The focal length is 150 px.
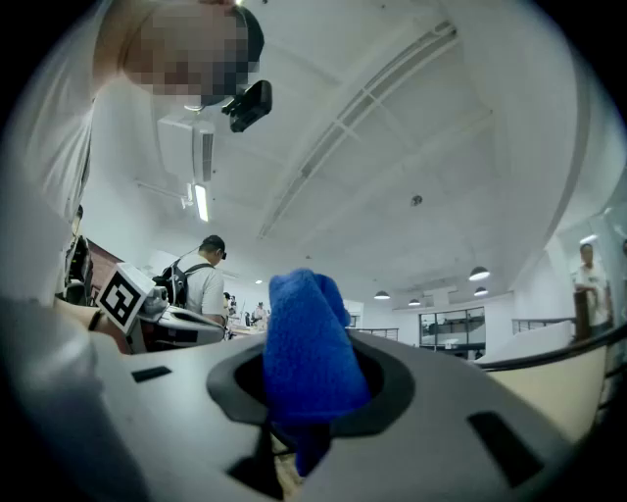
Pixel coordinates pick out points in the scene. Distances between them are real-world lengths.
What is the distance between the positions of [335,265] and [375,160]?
367.3cm

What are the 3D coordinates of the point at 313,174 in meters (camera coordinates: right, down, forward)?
(-0.004, -1.260, 2.205)

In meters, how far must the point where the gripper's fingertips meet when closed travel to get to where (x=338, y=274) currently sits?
5.200

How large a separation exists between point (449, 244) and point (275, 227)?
15.893 ft

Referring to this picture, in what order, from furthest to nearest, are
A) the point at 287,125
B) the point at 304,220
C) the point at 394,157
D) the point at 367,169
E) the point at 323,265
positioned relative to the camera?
the point at 323,265
the point at 304,220
the point at 367,169
the point at 394,157
the point at 287,125

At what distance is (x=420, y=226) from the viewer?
305.7 cm

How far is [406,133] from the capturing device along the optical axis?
1594mm

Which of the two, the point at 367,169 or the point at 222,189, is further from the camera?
the point at 222,189

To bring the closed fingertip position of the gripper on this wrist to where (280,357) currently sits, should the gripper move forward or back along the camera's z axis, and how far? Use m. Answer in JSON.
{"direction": "back", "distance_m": 0.042}

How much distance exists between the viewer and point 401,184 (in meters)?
2.328

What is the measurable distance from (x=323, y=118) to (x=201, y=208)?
8.660 ft

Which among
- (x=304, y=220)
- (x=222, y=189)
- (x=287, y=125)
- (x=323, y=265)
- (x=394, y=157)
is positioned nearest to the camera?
(x=287, y=125)

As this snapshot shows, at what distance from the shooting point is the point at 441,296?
4.495 metres

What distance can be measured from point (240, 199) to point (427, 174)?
3.704m

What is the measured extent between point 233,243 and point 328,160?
133.81 inches

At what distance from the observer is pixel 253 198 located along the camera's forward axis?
2.928m

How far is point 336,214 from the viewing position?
3.267 meters

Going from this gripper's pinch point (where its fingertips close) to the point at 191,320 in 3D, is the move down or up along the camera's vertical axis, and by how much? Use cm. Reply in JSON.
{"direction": "down", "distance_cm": 6.2}

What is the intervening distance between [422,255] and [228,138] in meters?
5.430

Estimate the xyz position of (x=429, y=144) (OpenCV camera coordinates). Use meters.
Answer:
(1.742, -1.634, 1.597)

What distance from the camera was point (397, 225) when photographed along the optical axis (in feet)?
10.543

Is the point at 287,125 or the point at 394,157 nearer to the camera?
the point at 287,125

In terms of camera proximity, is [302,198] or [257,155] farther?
[302,198]

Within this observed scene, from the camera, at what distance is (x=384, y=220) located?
3143 millimetres

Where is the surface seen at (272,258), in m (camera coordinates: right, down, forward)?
(-1.245, 0.169, 4.361)

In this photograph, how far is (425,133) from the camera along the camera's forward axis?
4.893 ft

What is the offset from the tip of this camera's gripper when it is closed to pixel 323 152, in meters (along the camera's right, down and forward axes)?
(0.143, -1.482, 1.765)
